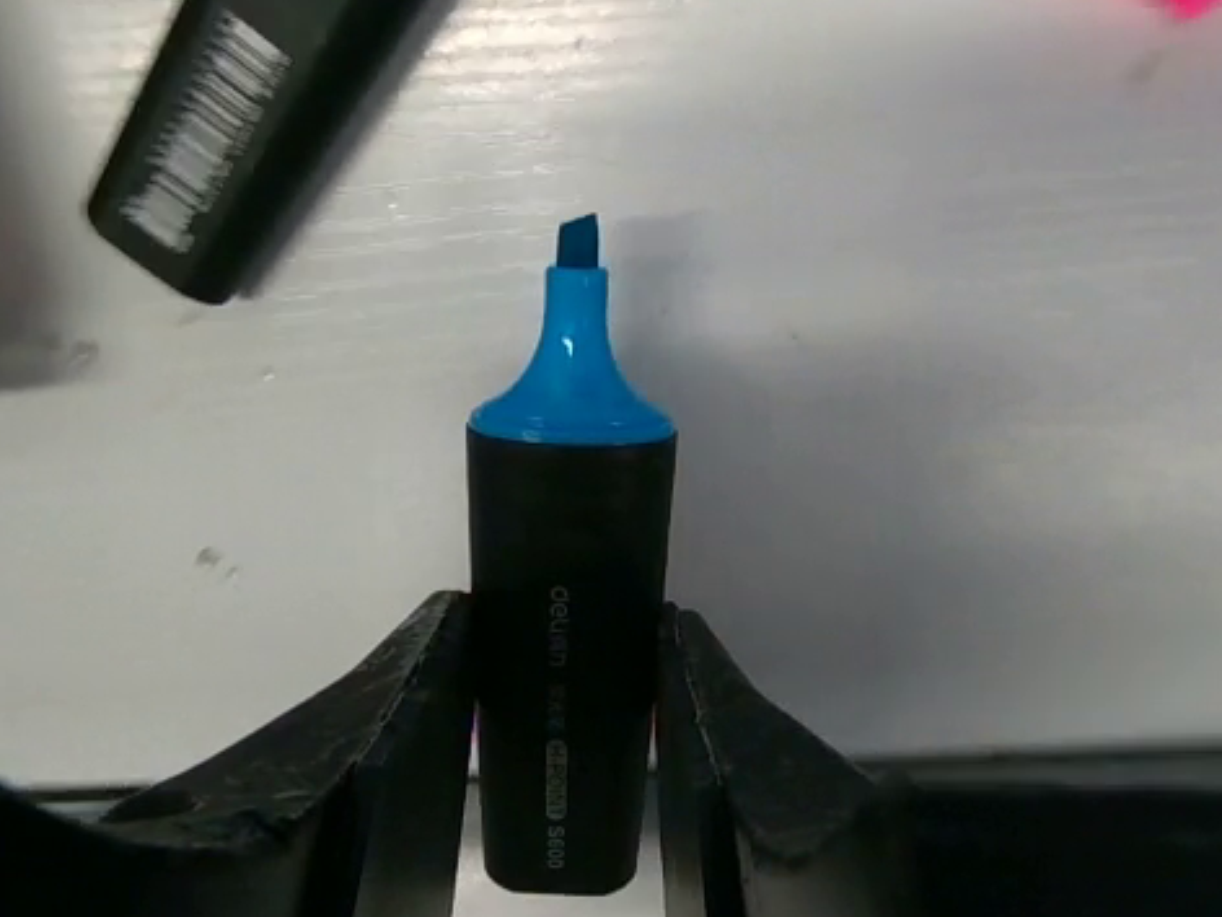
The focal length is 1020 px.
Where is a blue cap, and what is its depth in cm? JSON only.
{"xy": [573, 400], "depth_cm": 12.5}
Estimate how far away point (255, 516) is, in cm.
17.1
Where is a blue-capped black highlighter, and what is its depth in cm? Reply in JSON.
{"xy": [568, 452], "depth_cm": 12.4}
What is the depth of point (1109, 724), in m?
0.176
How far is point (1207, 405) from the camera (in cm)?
15.5
